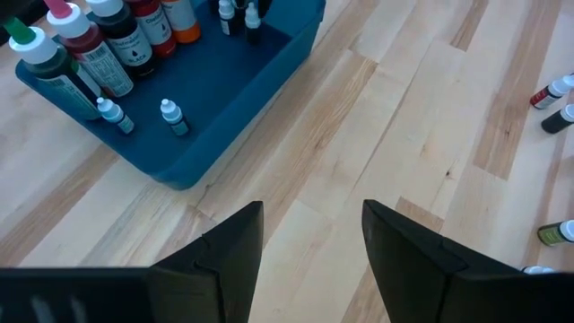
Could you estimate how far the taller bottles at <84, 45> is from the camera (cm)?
25.6 centimetres
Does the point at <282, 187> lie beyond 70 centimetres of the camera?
No
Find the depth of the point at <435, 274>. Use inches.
2.4 inches
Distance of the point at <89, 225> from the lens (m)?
0.267 metres
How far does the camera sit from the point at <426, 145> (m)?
0.312 metres
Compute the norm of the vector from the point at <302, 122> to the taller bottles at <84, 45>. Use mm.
216 millimetres
